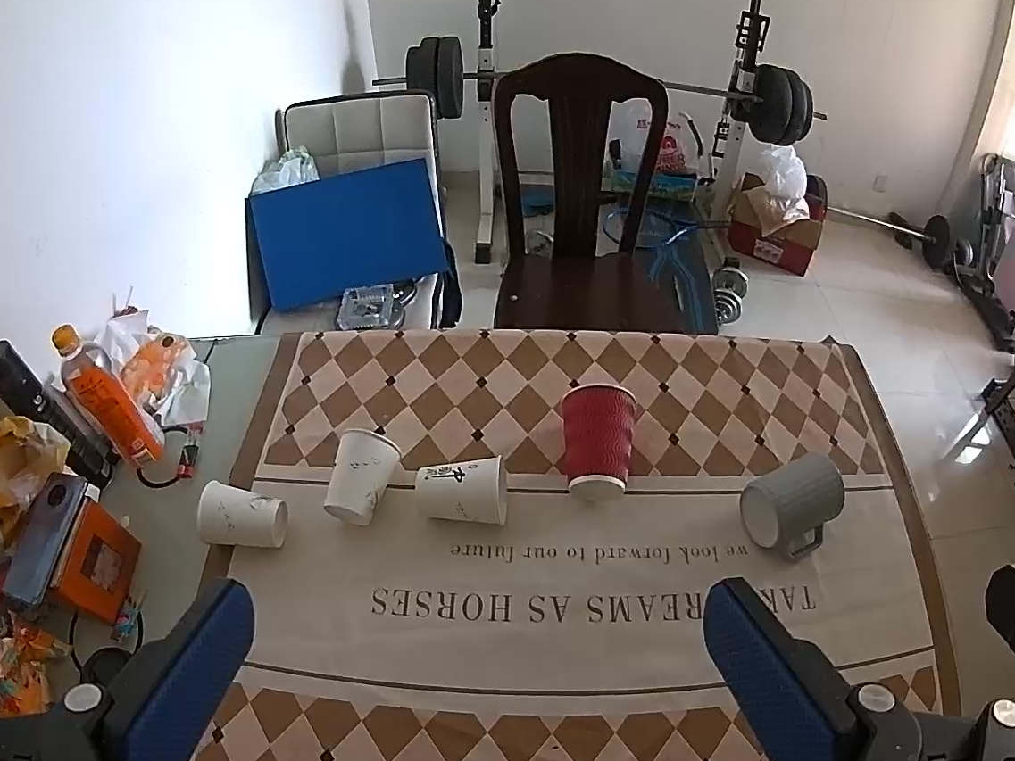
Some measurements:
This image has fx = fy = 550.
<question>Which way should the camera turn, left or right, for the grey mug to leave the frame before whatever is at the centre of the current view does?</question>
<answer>left</answer>
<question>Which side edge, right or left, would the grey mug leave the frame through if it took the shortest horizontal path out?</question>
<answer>right</answer>
